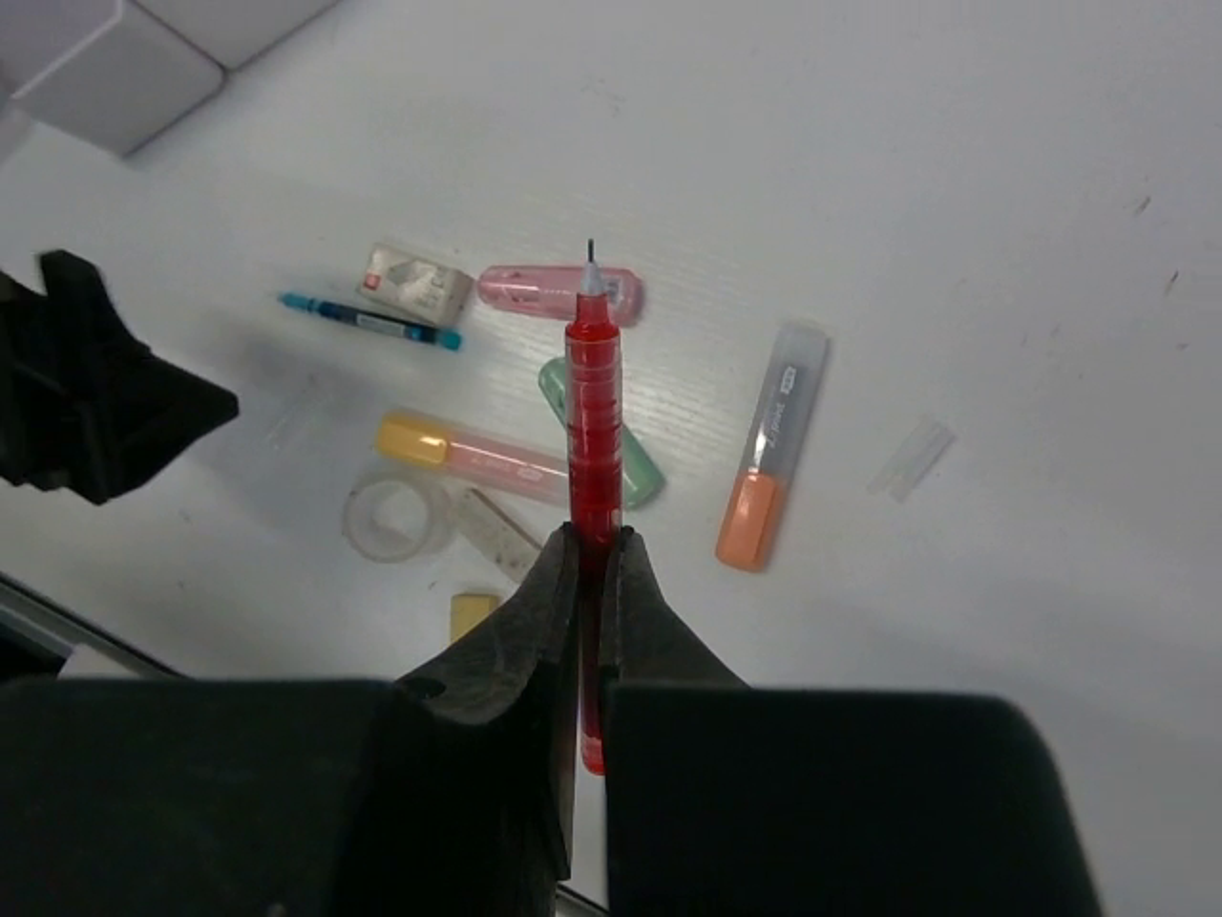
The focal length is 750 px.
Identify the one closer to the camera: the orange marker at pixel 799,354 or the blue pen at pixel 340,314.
the orange marker

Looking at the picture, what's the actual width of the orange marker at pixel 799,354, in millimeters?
about 24 mm

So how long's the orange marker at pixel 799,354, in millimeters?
about 118 mm

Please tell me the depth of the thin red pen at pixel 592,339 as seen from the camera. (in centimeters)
about 12.4 cm

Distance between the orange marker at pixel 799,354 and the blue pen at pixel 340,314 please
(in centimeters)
about 24.8 cm

